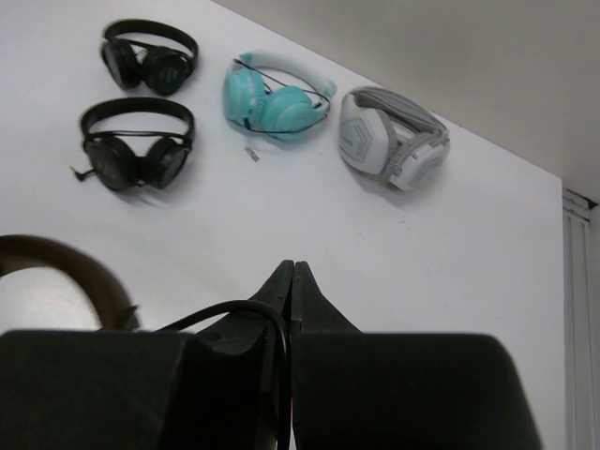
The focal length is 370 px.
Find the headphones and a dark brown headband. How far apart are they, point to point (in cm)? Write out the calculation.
Headphones: at (392, 140), depth ≈ 53.7 cm
Dark brown headband: at (22, 252), depth ≈ 19.4 cm
Difference across the image ≈ 30.7 cm
Depth difference = 53.7 − 19.4 = 34.3 cm
Distance = √(difference across the image² + depth difference²) = √(30.7² + 34.3²) = 46.0 cm
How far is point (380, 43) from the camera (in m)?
0.680
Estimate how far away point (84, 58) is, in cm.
58.0
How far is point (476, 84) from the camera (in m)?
0.670
